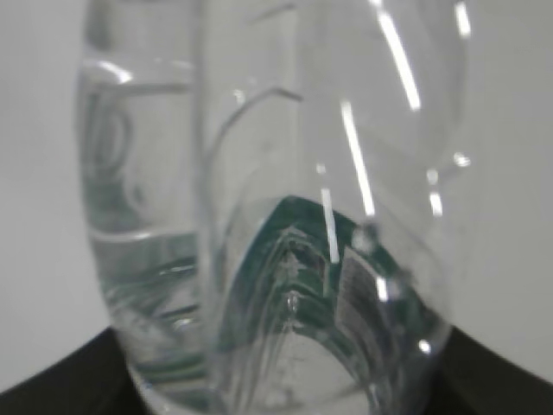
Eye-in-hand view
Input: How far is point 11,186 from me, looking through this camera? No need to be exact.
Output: Close to 31 centimeters.
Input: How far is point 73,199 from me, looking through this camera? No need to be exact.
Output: Close to 37 centimeters.
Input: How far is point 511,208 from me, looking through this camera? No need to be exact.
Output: Close to 30 centimeters.
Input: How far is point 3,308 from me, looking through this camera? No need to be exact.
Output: Close to 31 centimeters.
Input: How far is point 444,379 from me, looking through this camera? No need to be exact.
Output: Close to 7 centimeters.
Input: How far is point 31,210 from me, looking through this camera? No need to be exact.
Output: Close to 33 centimeters.
